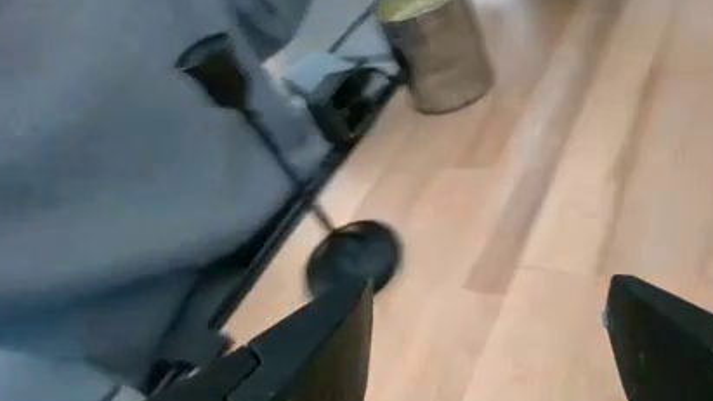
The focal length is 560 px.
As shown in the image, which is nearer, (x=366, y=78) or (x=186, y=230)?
(x=186, y=230)

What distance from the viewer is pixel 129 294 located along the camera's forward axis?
459mm

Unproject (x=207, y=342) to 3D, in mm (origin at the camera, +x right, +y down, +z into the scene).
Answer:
(-97, 94, 385)

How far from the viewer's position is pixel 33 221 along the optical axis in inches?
16.61

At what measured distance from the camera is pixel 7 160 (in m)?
0.41

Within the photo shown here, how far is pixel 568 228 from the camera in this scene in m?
0.32

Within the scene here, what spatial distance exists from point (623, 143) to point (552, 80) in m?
0.10

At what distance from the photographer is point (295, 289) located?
390 mm

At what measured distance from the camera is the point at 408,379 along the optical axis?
0.976 ft

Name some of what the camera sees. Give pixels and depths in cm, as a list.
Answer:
- grey sweater (49,146): 41.4 cm

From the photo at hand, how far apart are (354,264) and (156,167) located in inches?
7.43

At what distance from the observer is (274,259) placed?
0.42 meters

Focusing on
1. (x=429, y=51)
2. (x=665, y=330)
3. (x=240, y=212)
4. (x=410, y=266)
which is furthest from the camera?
(x=240, y=212)

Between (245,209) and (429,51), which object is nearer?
(429,51)

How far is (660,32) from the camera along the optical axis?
16.49 inches

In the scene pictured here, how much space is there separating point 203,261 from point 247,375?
0.41 metres

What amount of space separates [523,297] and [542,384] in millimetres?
54

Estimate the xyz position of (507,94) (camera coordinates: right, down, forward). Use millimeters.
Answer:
(124, -87, 449)
